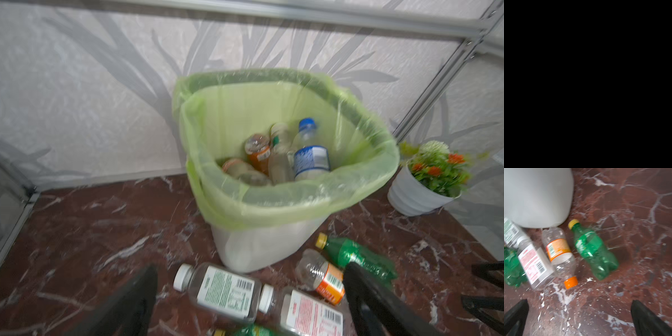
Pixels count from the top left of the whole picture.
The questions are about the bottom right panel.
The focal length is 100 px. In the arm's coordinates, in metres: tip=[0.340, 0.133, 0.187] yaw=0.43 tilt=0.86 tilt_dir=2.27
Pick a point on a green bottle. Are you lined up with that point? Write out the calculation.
Green bottle: at (594, 252)
Where the gripper would land if lowered straight down: (598, 293)
Offset right in the picture ≈ 0.002 m
Offset up in the picture ≈ 0.081 m
Picture right, in the arm's axes = (cos(yaw), sin(yaw)) = (cos(0.43), sin(0.43)) = (0.909, 0.417)
Picture up, in the arm's axes = (-sin(yaw), cos(yaw)) = (-0.417, 0.909)
Move = offset right × picture right + offset up × picture up = 0.002 × (0.909, 0.417) + 0.081 × (-0.417, 0.909) = (-0.032, 0.074) m
Target = tip + move = (0.340, 0.133) + (-0.032, 0.074) = (0.308, 0.207) m
Length of the move = √((-0.032)² + 0.074²) = 0.081 m
Lined up (within 0.02 m)? 0.081 ≥ 0.02, so no
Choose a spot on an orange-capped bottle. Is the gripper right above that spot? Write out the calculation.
Orange-capped bottle: at (559, 254)
Where the gripper would land if lowered straight down: (598, 293)
Offset right in the picture ≈ -0.079 m
Offset up in the picture ≈ 0.081 m
Picture right, in the arm's axes = (cos(yaw), sin(yaw)) = (cos(0.43), sin(0.43)) = (0.909, 0.417)
Picture up, in the arm's axes = (-sin(yaw), cos(yaw)) = (-0.417, 0.909)
Move = offset right × picture right + offset up × picture up = -0.079 × (0.909, 0.417) + 0.081 × (-0.417, 0.909) = (-0.106, 0.041) m
Target = tip + move = (0.340, 0.133) + (-0.106, 0.041) = (0.234, 0.174) m
Length of the move = √((-0.106)² + 0.041²) = 0.114 m
Lined up (within 0.02 m)? 0.114 ≥ 0.02, so no
